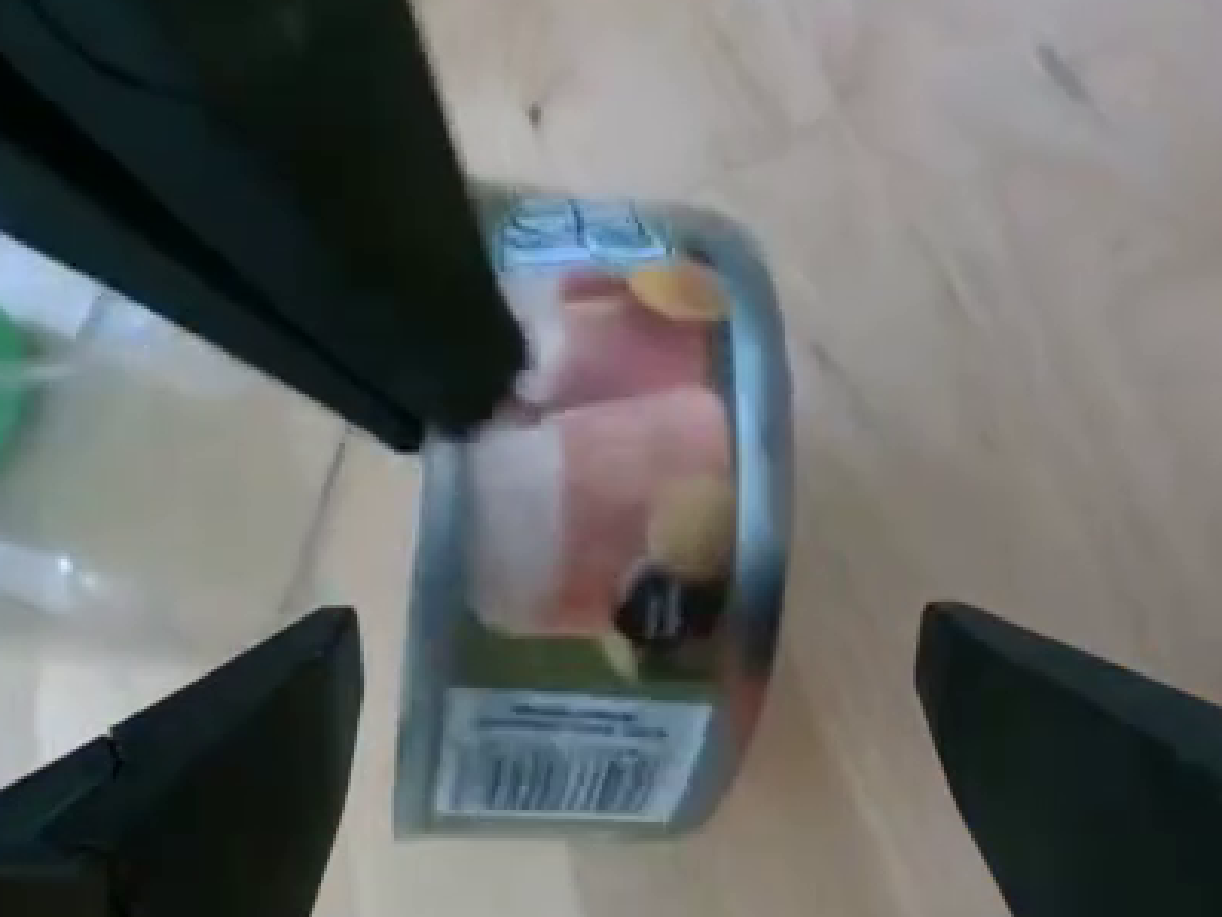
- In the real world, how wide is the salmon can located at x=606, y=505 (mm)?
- 35 mm
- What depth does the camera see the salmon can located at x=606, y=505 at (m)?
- 0.093 m
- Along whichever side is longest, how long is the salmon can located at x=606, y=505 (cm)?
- 6.8 cm
